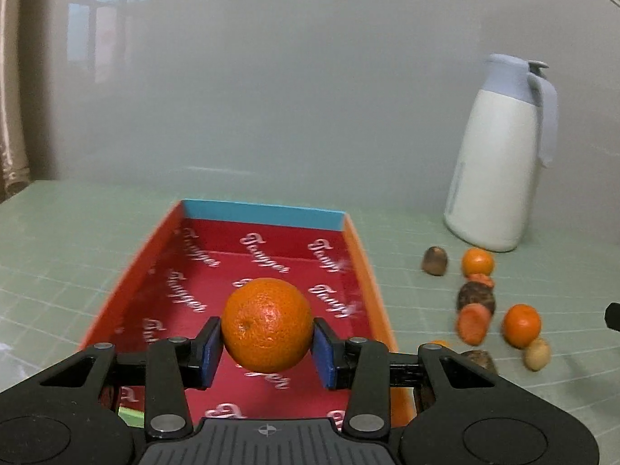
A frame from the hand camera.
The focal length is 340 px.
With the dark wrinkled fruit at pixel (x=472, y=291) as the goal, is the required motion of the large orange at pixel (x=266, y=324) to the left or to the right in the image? Right
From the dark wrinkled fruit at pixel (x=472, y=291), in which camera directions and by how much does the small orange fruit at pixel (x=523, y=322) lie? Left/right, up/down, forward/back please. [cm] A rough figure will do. Right 3 centimeters, down 2 centimeters and back 5 centimeters
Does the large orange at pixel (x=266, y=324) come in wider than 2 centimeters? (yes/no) Yes
